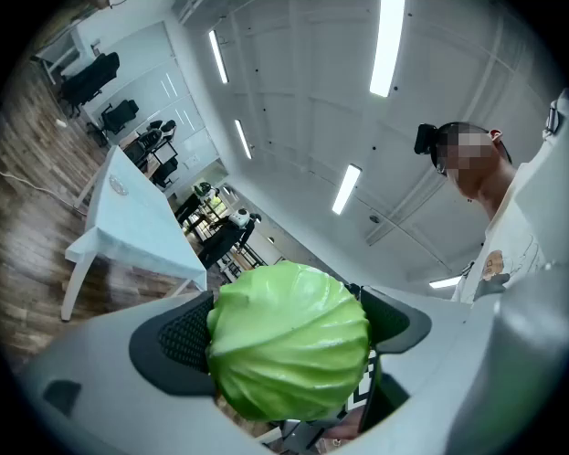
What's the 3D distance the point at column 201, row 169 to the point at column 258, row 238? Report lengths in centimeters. That's roughly 334.7 centimeters.
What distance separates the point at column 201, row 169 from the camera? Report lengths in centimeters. 398.1 centimeters, roughly.
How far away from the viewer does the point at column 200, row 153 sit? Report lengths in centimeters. It's roughly 361.1 centimeters from the lens.
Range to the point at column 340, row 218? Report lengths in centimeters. Close to 389.7 centimeters.
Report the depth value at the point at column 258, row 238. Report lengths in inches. Estimated at 224.0 inches.
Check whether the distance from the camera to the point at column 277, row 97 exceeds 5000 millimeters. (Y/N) N
